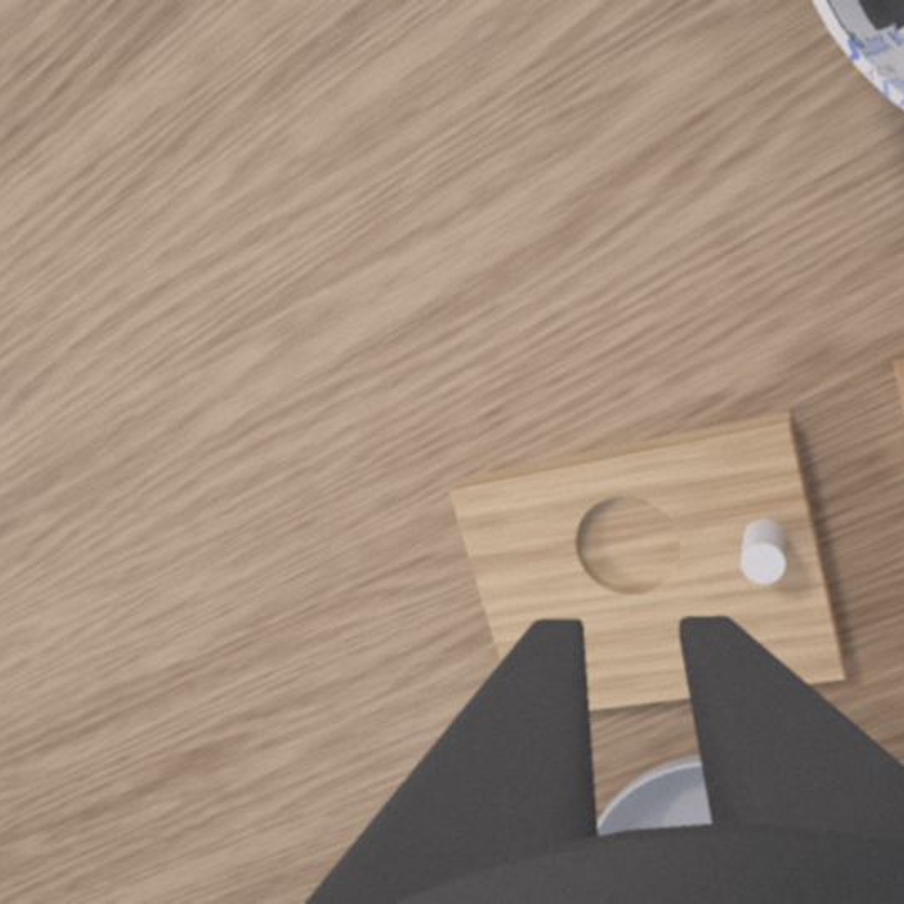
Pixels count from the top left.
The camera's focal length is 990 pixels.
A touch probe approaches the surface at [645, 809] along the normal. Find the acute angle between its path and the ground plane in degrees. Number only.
52
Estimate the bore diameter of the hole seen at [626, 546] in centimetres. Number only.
3.0
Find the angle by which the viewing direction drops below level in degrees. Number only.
65
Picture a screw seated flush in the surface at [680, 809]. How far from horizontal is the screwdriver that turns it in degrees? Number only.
88
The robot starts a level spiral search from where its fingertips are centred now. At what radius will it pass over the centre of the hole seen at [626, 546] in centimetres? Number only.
5.1
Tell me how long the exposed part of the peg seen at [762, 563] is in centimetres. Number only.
1.8
